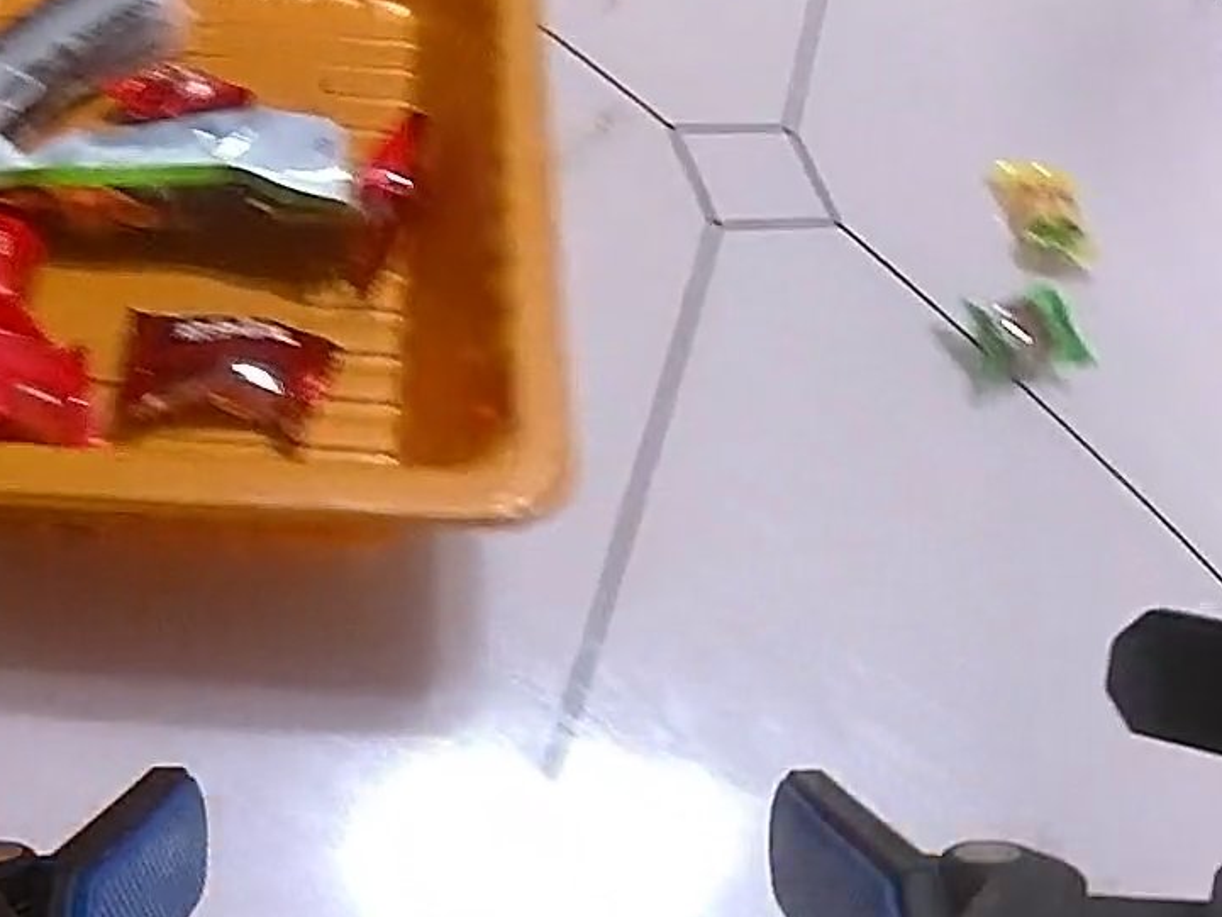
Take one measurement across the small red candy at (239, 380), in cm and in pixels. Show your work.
Physical size ≈ 5.1 cm
Opposite edges: (126, 371), (326, 387)
Size in the image = sqrt((326 - 126)^2 + (387 - 371)^2) = 201 px
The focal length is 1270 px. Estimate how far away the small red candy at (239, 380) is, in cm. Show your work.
Depth = focal length * physical size / size in the image = 1270 * 5.1 / 201 = 32.2 cm
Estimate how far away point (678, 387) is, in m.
0.353
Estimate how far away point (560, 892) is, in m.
0.273
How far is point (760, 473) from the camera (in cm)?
34.2
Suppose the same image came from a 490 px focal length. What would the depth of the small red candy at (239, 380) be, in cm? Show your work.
Depth = focal length * physical size / size in the image = 490 * 5.1 / 201 = 12.4 cm
